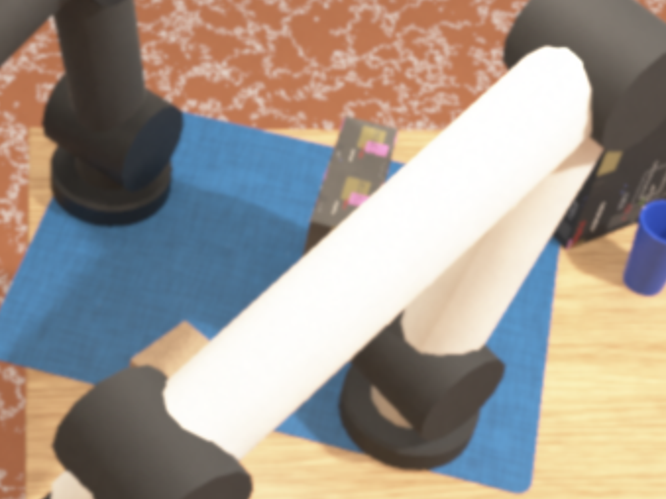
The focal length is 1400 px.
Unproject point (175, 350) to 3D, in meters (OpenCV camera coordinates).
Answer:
(-0.163, 0.105, 1.442)

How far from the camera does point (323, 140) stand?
5.711 feet

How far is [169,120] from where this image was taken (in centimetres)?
154.4

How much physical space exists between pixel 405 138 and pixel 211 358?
29.72 inches

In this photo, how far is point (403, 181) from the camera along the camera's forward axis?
1129 millimetres

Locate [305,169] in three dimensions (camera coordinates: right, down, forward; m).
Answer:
(-0.034, -0.096, 1.699)

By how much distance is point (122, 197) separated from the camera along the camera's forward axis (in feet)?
5.167

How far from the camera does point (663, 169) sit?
1.654m

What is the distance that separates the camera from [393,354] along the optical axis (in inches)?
53.59

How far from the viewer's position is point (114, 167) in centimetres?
151.2

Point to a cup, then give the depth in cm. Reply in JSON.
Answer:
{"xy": [659, 246], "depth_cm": 157.2}

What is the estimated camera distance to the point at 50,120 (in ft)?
5.040

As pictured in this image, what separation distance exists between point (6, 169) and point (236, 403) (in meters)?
1.594
